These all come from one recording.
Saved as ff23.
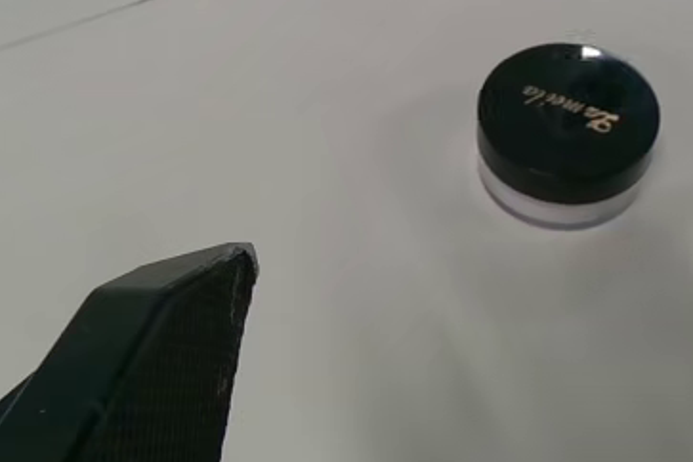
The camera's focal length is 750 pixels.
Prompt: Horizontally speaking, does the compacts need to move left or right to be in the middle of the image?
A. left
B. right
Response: A.

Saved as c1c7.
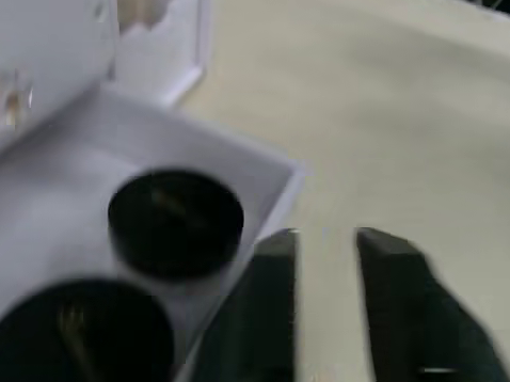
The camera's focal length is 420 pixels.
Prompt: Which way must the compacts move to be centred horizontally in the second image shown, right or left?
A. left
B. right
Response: B.

